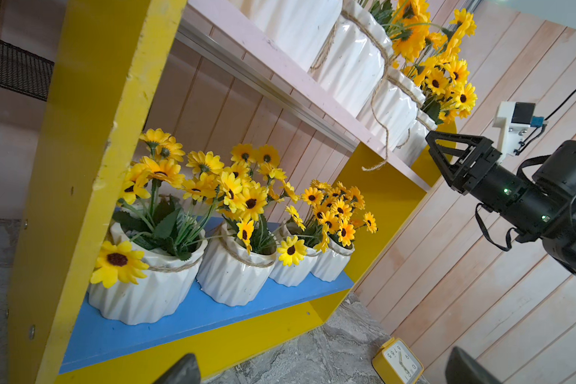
[request] How much lateral travel brings the tool tip in line with the sunflower pot at pixel x=131, y=303 (millimetres)? Tell me briefly.
[reply] Approximately 174 mm left.
[request] Tell me how far the end effector's fingertips are from the blue board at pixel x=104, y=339. Measure in millimetres. Tell me briefly.
[reply] 234 mm from the fingertips.
[request] Work out how far the sunflower pot at pixel x=131, y=303 is from the camera's viewpoint. Measure in millimetres. Answer in a sentence.
[reply] The camera is 228 mm from the sunflower pot at pixel x=131, y=303.
